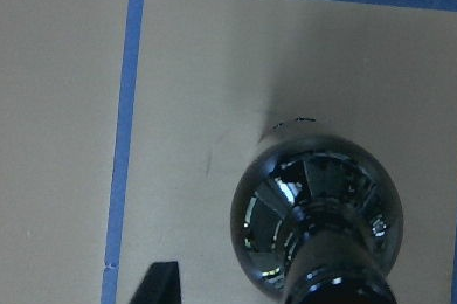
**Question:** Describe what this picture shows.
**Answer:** Seen from above, a shiny dark bottle stands on a light greyish surface marked with blue lines, with part of a dark gripper at the bottom edge.

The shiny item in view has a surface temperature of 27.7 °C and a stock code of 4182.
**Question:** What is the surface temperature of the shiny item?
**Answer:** 27.7 °C

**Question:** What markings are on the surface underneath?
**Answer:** It has straight blue lines, like strips of tape, on it.

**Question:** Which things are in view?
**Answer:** A dark glossy bottle, a pale surface with blue lines, and a dark gripper part at the bottom edge.

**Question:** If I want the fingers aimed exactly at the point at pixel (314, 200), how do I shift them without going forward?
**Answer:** left by 0.7 cm; up by 0.7 cm

